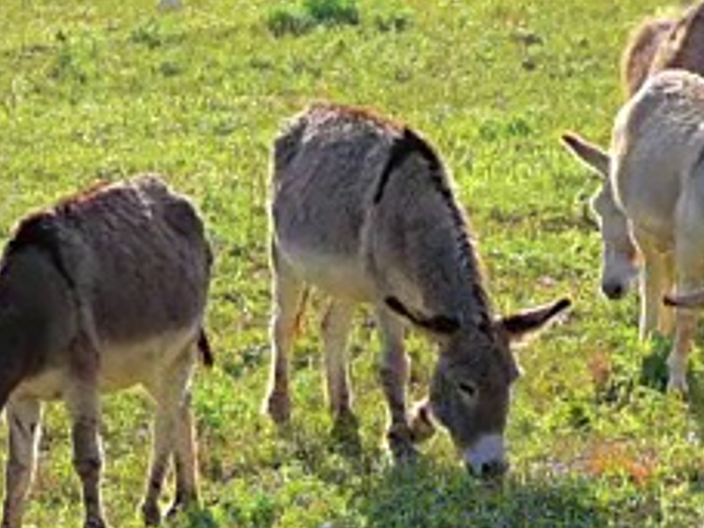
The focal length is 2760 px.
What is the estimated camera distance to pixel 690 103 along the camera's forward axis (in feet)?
54.9

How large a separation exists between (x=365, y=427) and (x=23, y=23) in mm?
14401

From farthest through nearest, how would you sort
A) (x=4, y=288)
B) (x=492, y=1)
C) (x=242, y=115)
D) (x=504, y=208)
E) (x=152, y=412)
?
(x=492, y=1)
(x=242, y=115)
(x=504, y=208)
(x=152, y=412)
(x=4, y=288)

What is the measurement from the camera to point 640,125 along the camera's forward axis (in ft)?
55.6

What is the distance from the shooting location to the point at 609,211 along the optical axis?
1824 cm

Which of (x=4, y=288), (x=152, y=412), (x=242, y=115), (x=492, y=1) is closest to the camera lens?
(x=4, y=288)

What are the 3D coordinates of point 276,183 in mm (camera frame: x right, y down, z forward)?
(-448, -475, 16367)

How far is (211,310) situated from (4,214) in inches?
125

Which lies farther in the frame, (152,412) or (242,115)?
(242,115)

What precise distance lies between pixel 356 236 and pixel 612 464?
1992 mm

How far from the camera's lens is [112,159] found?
76.1ft

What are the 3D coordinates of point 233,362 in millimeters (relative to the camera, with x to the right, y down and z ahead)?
(-765, 635, 17728)

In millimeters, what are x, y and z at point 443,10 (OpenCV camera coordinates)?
(951, -2643, 28963)

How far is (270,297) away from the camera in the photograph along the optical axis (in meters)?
19.3

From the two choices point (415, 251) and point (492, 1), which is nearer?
point (415, 251)

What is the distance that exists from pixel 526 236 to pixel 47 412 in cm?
463

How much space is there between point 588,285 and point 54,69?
971cm

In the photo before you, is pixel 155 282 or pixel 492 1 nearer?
pixel 155 282

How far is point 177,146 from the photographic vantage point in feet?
77.2

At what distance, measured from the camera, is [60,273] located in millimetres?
14031

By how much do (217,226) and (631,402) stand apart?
5271mm

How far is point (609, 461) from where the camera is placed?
14.8m

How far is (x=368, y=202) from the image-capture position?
1539 centimetres
